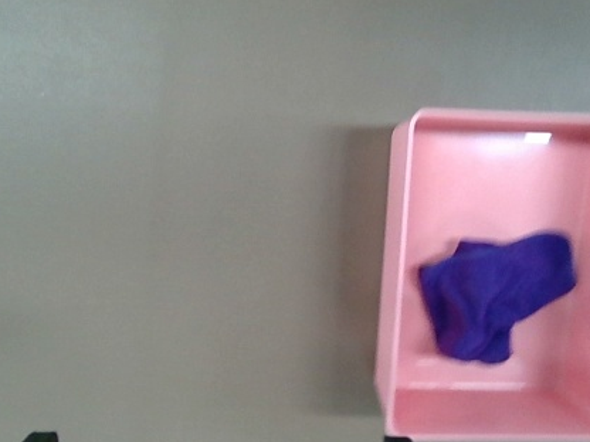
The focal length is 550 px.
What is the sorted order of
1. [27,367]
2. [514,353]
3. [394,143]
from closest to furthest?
1. [394,143]
2. [27,367]
3. [514,353]

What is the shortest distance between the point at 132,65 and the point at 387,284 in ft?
1.153

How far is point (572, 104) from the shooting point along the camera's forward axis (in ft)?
1.999

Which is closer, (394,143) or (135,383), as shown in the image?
(394,143)

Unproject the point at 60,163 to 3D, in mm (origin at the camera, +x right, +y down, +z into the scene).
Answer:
(-251, -61, 575)

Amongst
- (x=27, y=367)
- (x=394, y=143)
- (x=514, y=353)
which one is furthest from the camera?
(x=514, y=353)

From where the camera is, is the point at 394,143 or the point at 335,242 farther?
the point at 335,242

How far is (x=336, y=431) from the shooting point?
0.645 m

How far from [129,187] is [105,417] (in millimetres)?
273

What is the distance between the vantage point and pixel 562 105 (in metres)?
0.609

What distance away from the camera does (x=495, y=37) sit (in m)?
0.593

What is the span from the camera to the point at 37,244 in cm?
58.5

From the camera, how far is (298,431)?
2.104 feet

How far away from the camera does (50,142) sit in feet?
1.875

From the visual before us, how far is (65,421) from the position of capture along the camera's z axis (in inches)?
24.32

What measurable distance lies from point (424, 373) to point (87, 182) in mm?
439

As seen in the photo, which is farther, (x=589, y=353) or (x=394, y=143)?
(x=589, y=353)

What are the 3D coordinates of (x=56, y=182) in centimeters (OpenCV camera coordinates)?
(-25.7, -4.2, 57.7)

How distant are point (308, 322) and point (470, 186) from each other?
0.766ft

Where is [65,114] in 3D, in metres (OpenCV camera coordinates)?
(-0.241, -0.113, 0.569)

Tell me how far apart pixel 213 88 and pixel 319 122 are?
0.117 m

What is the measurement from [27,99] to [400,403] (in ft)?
1.698

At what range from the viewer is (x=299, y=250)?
61.0 cm
